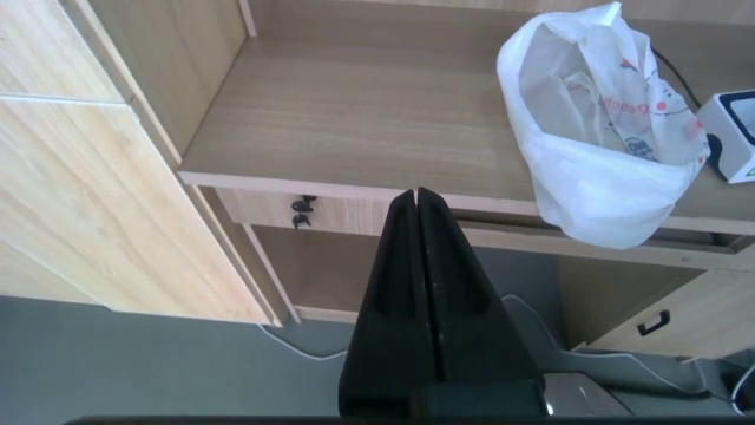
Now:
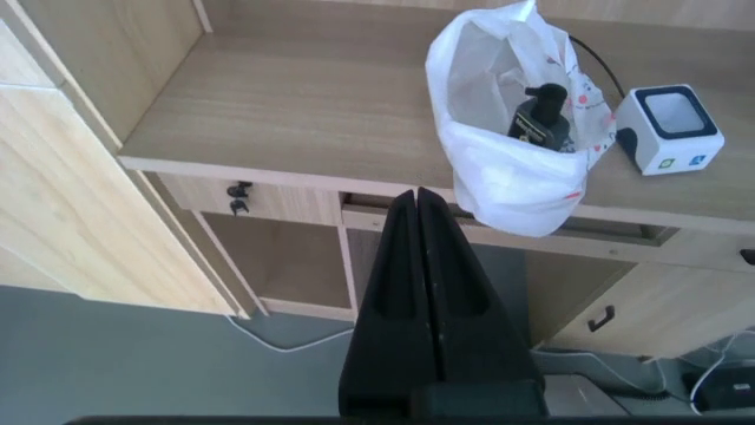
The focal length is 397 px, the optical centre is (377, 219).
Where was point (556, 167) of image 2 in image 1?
[660, 180]
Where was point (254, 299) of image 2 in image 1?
[289, 307]
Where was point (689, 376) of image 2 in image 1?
[729, 375]
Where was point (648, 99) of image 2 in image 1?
[733, 104]
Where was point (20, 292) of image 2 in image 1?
[44, 303]
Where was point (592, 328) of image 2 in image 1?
[643, 332]
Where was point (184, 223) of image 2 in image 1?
[232, 236]
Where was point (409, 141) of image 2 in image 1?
[481, 150]
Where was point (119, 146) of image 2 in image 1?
[179, 161]
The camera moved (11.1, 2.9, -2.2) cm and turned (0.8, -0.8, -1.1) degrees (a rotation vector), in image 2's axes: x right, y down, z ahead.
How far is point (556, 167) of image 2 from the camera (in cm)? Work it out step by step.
Match in image 1: (660, 180)
Lens distortion: small
With the camera's turn undone = (660, 180) rotated by (-0.8, 0.8, 1.1) degrees = (669, 191)
Parallax in x = 669 - 556 = 113 px
Pixels from centre = 669 - 377 = 292 px
Depth = (focal length × move right - pixels from centre × move ahead) / parallax = (397 × 11.1 - 292 × (-2.2)) / 113 = (4406.7 - (-642.4)) / 113 = 5049.1 / 113 = 44.7 cm
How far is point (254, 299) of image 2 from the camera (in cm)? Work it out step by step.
Match in image 1: (289, 307)
Lens distortion: small
With the camera's turn undone = (289, 307) rotated by (-0.8, 0.8, 1.1) degrees = (293, 311)
Parallax in x = 293 - 254 = 39 px
Pixels from centre = 293 - 377 = -84 px
Depth = (focal length × move right - pixels from centre × move ahead) / parallax = (397 × 11.1 - (-84) × (-2.2)) / 39 = (4406.7 - 184.8) / 39 = 4221.9 / 39 = 108.3 cm
